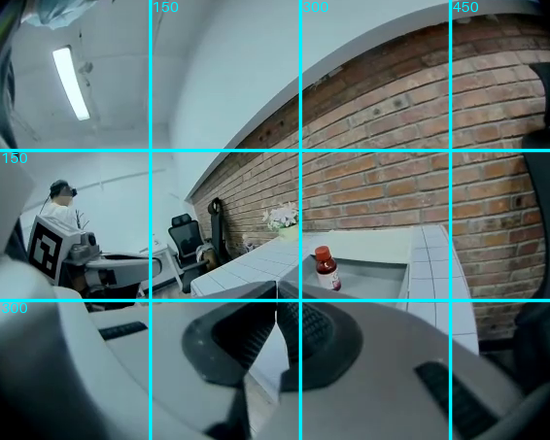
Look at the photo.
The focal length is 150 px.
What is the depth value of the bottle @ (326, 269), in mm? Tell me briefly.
Depth: 288 mm.
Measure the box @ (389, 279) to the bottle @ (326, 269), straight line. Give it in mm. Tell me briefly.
About 139 mm apart.
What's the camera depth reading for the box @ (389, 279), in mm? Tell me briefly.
251 mm, roughly.
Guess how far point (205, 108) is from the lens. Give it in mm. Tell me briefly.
1013 mm or so.
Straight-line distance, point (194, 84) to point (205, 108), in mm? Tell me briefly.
Approximately 521 mm.
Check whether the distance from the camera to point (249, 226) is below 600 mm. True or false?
False.
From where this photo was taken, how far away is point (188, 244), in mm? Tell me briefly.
Roughly 2317 mm from the viewpoint.
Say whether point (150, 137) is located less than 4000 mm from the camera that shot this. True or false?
True.
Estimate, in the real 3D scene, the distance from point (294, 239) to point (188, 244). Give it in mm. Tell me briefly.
roughly 2278 mm
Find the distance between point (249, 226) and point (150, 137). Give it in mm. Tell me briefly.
About 3139 mm apart.
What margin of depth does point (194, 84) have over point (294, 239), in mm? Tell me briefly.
Estimated 347 mm.
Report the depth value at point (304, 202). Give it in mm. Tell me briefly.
Close to 773 mm.
